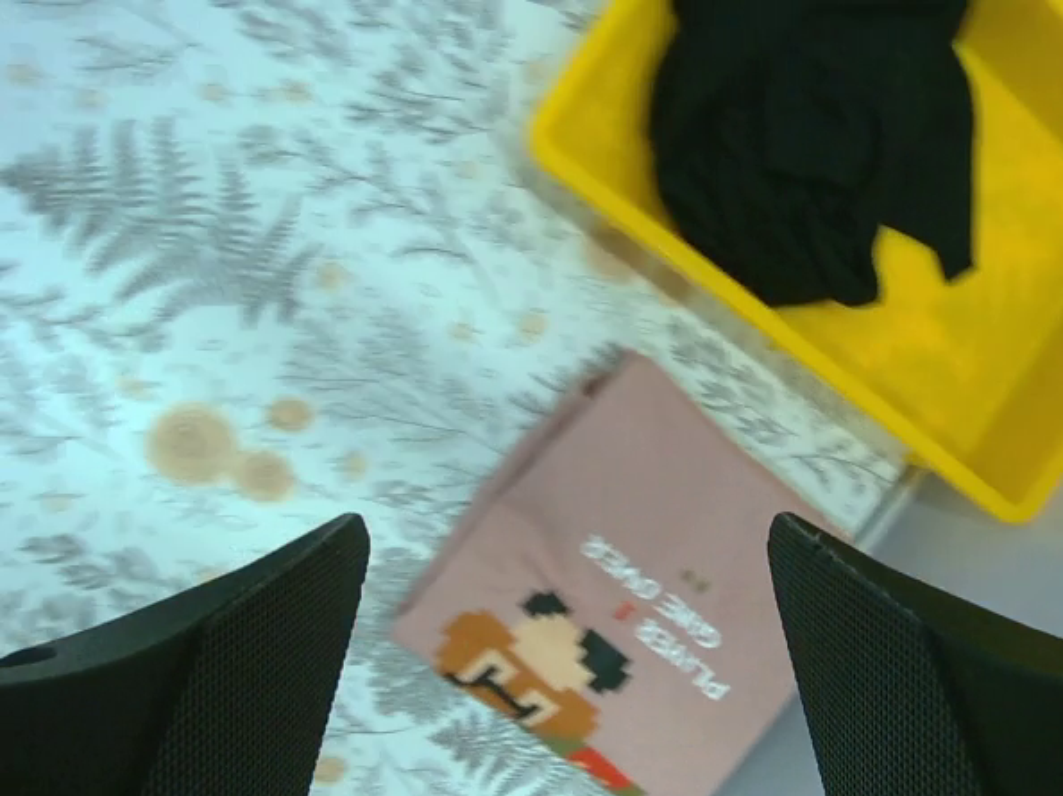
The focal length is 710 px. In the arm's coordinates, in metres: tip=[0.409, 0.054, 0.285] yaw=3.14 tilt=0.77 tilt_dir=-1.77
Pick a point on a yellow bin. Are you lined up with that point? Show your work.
Yellow bin: at (1004, 358)
Where the gripper would land, going straight down: (486, 412)
Error right in the image ≈ 0.348 m
Error up in the image ≈ 0.031 m
Image right, in the arm's axes = (cos(yaw), sin(yaw)) = (cos(3.14), sin(3.14)) = (-1.000, 0.002)
Image up, in the arm's axes = (-sin(yaw), cos(yaw)) = (-0.002, -1.000)
Move = error right * image right + error up * image up = 0.348 * (-1.000, 0.002) + 0.031 * (-0.002, -1.000) = (-0.348, -0.030) m
New position = tip + move = (0.409, 0.054) + (-0.348, -0.030) = (0.061, 0.024) m
Length of the move = sqrt((-0.348)^2 + (-0.030)^2) = 0.349 m
Lined up (within 0.02 m)? 0.349 >= 0.02, so no
